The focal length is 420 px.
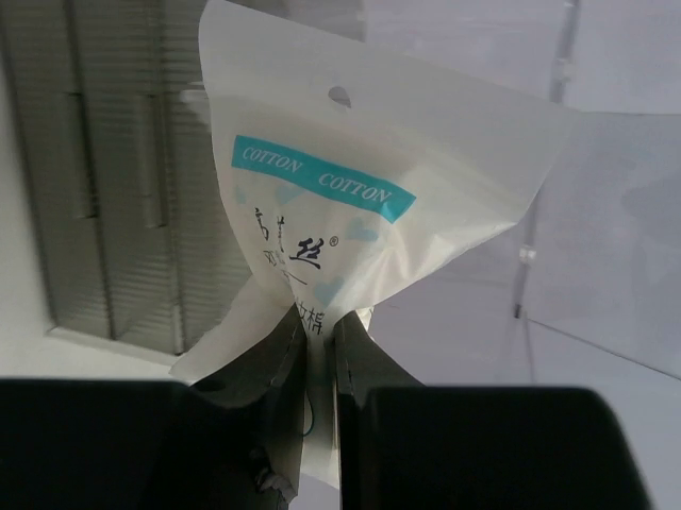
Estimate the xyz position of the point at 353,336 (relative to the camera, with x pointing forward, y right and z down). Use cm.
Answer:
(10.4, 0.3, 1.9)

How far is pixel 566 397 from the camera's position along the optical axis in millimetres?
34

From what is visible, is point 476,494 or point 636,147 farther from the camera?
point 636,147

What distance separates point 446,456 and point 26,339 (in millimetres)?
337

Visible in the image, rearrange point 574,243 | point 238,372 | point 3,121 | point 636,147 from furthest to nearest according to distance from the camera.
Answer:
point 574,243 > point 636,147 > point 3,121 > point 238,372

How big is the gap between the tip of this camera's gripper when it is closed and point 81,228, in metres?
0.26

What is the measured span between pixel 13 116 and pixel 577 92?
397mm

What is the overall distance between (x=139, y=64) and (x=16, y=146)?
0.338ft

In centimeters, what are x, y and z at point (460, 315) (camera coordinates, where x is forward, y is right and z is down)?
(40.6, 11.6, 5.3)

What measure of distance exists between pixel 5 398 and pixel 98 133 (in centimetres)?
33.5

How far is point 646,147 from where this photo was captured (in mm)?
325

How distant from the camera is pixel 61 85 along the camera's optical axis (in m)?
0.29

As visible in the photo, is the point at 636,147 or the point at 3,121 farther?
the point at 636,147

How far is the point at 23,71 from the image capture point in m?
0.26

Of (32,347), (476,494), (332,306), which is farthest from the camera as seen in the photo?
(32,347)

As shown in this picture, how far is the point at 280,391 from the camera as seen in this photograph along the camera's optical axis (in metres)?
0.07

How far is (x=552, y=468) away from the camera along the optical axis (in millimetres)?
30

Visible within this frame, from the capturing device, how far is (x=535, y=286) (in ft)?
1.25

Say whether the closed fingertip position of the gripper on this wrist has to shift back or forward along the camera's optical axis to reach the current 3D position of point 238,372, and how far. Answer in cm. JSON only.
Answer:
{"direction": "back", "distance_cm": 6.8}

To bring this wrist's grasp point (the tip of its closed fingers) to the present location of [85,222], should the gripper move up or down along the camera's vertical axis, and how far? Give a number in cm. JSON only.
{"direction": "up", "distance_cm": 4.6}

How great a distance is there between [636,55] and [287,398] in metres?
0.37

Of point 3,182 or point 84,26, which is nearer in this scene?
point 3,182

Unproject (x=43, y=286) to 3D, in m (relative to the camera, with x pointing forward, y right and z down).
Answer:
(0.290, -0.209, 0.018)

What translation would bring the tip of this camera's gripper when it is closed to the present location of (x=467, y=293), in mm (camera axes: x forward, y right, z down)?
(247, 127, 14)

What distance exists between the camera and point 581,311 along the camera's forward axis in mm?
381

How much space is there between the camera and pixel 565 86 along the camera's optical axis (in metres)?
0.32

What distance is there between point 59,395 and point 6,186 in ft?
0.98
